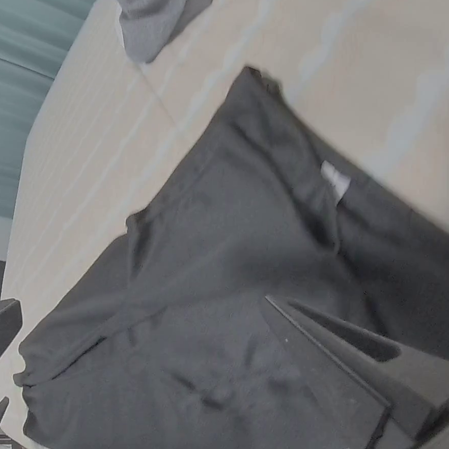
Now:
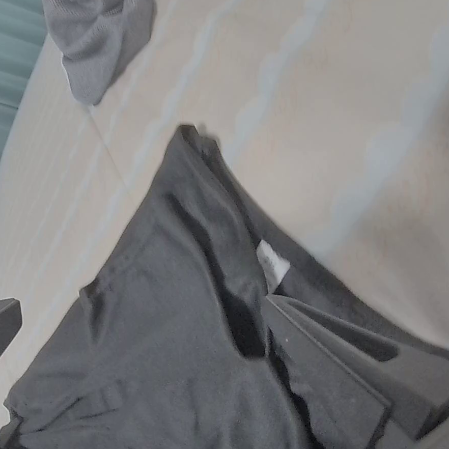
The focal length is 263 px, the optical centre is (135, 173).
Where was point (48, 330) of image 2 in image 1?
[75, 276]
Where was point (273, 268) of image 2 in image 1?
[334, 187]
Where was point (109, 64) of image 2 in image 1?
[170, 21]
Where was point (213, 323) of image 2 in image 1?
[279, 231]
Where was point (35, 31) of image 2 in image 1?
[78, 4]
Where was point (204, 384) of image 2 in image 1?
[260, 302]
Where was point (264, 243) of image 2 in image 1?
[326, 164]
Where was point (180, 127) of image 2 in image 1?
[246, 68]
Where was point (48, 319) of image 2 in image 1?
[76, 266]
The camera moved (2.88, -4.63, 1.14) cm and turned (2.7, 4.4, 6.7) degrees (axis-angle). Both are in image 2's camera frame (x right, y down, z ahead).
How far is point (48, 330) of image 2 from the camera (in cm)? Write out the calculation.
Same point in image 1: (75, 276)
Lens distortion: too large to triangulate
Estimated depth ≈ 33.9 cm
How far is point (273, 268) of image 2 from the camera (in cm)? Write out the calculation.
Same point in image 1: (334, 187)
Lens distortion: too large to triangulate
Estimated depth ≈ 11.7 cm
